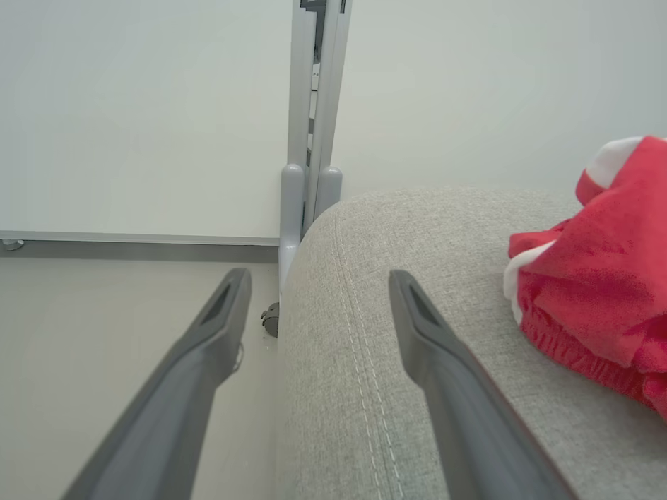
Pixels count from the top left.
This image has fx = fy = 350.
range offset the point at (227,110) behind the point at (312,275): 270 mm
lens-to-point at (641,169) distance: 121 mm
shallower of the point at (49,339) and the point at (3,265): The point at (49,339)
estimated depth of the point at (588,46): 554 mm
distance the point at (641,169) to the point at (49,339): 715 mm
